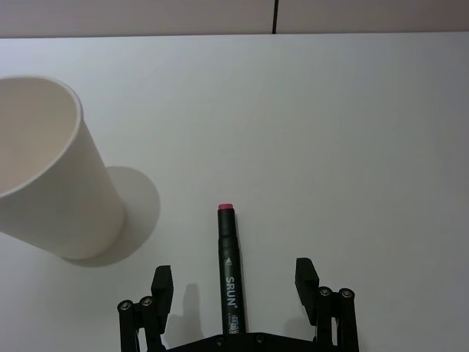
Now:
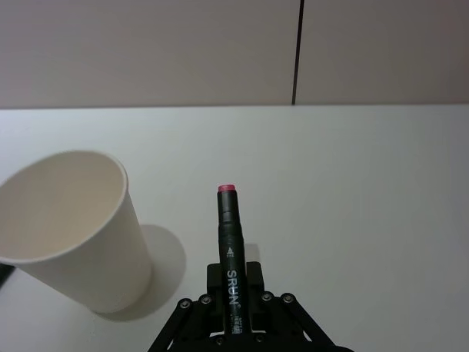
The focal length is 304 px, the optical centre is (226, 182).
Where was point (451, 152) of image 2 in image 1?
[439, 86]
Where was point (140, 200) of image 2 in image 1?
[108, 141]
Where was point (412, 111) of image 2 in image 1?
[401, 42]
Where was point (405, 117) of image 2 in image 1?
[394, 49]
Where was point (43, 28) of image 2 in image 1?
out of view
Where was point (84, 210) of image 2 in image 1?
[40, 152]
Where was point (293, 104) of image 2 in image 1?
[274, 32]
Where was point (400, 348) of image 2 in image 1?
[376, 281]
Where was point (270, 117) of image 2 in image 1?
[249, 49]
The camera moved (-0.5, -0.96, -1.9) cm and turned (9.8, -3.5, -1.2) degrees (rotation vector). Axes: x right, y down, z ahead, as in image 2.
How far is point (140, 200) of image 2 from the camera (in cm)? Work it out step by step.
Same point in image 1: (108, 141)
Lens distortion: small
Corrected for the turn = (108, 141) rotated by (-9.8, 3.5, 1.2) degrees = (130, 191)
Shift in x = 130 − 140 = -10 px
Pixels from centre = 130 − 226 = -96 px
Depth = (focal length × move right − pixels from centre × move ahead) ÷ shift = (304 × (-0.5) − (-96) × (-1.9)) ÷ (-10) = (-152 − 182.4) ÷ (-10) = -334.4 ÷ (-10) = 33.4 cm
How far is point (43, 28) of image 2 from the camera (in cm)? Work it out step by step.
Same point in image 1: out of view, so can't triangulate
Estimated depth ≈ 37.1 cm
